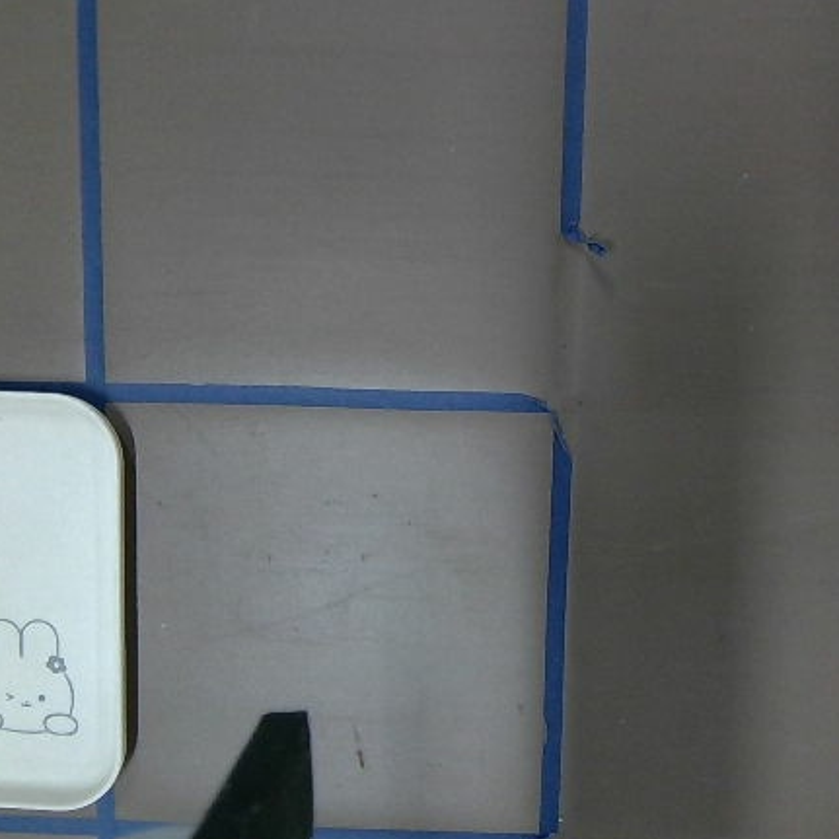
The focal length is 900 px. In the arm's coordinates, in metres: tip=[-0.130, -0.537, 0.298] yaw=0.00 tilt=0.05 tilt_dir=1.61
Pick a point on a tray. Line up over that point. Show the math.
Tray: pixel (6, 559)
Spot straight below the gripper: (555, 476)
Gap right in the picture ≈ -0.289 m
Gap up in the picture ≈ -0.037 m
Picture right, in the arm's axes = (cos(yaw), sin(yaw)) = (cos(0.00), sin(0.00)) = (1.000, 0.000)
Picture up, in the arm's axes = (-sin(yaw), cos(yaw)) = (0.000, 1.000)
Move = gap right × picture right + gap up × picture up = -0.289 × (1.000, 0.000) + (-0.037) × (0.000, 1.000) = (-0.289, -0.037) m
Goal = tip + move = (-0.130, -0.537) + (-0.289, -0.037) = (-0.419, -0.574) m
Distance to move = √((-0.289)² + (-0.037)²) = 0.291 m
Lined up before the move (within 0.02 m)? 0.291 ≥ 0.02, so no
